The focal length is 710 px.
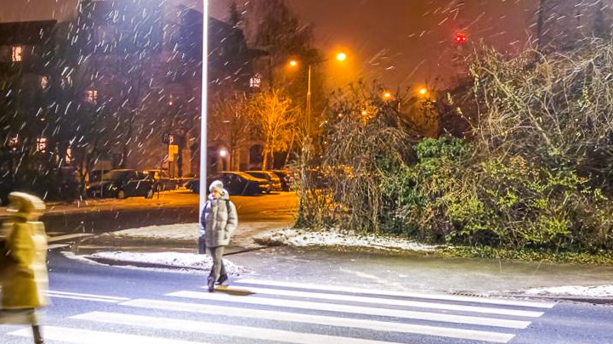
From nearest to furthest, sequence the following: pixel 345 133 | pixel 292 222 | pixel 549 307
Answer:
pixel 549 307
pixel 345 133
pixel 292 222

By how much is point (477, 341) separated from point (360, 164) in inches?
430

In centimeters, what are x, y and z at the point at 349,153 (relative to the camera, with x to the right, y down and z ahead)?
(113, -50, 1892)

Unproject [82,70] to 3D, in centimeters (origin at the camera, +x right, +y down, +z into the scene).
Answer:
(-1227, -553, 3858)

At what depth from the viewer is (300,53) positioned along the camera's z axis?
55530mm

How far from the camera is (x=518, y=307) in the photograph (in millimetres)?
10251

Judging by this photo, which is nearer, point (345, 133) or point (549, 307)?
point (549, 307)

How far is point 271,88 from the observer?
5336 cm

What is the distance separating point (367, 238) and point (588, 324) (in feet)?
30.8

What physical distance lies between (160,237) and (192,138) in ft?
121

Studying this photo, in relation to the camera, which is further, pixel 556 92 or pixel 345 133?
pixel 345 133

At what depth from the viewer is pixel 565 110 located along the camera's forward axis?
1568 cm

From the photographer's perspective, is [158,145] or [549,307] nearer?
[549,307]

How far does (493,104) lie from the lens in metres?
16.6

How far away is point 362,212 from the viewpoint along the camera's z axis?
18.7 meters

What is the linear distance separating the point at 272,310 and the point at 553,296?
4516 millimetres

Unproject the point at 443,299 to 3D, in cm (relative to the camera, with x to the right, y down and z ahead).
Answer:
(209, 194, 1090)

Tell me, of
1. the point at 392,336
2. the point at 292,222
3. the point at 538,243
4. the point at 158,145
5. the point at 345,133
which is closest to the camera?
the point at 392,336

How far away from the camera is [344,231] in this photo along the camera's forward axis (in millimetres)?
18935

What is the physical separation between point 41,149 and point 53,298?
2752 cm

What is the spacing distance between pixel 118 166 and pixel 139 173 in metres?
9.19

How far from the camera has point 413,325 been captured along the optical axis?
28.6 ft

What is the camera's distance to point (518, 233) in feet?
51.8
